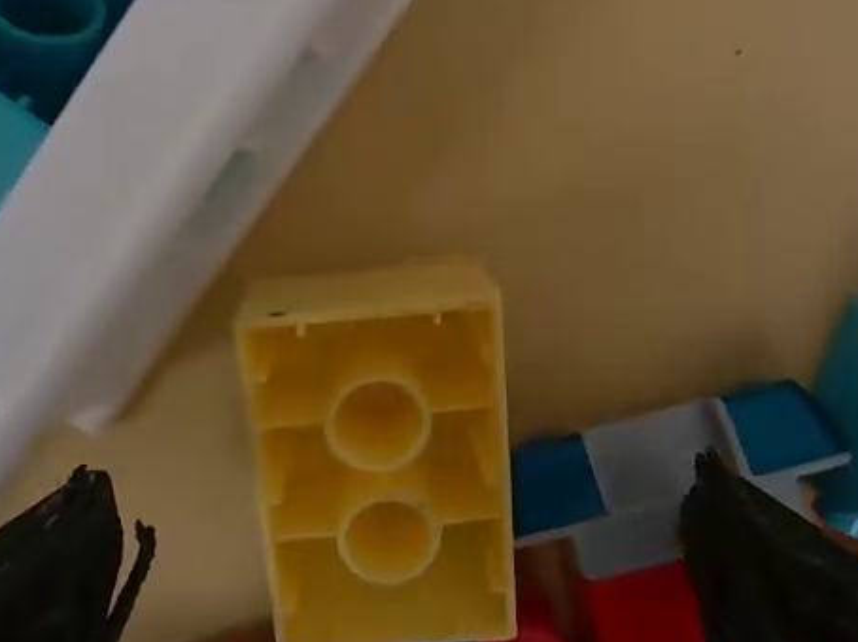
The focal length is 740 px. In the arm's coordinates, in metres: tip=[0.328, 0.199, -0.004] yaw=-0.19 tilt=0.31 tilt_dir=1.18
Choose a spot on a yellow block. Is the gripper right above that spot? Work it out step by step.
Yellow block: at (369, 369)
Going straight down, the gripper lands at: (391, 507)
Error right in the image ≈ -0.003 m
Error up in the image ≈ 0.019 m
Image right, in the arm's axes = (cos(yaw), sin(yaw)) = (cos(-0.19), sin(-0.19)) = (0.982, -0.189)
Image up, in the arm's axes = (-sin(yaw), cos(yaw)) = (0.189, 0.982)
Move = error right × image right + error up × image up = -0.003 × (0.982, -0.189) + 0.019 × (0.189, 0.982) = (0.001, 0.019) m
Target = tip + move = (0.328, 0.199) + (0.001, 0.019) = (0.329, 0.218) m
Distance to move = √(0.001² + 0.019²) = 0.019 m
Lined up (within 0.02 m)? 0.019 < 0.02, so yes
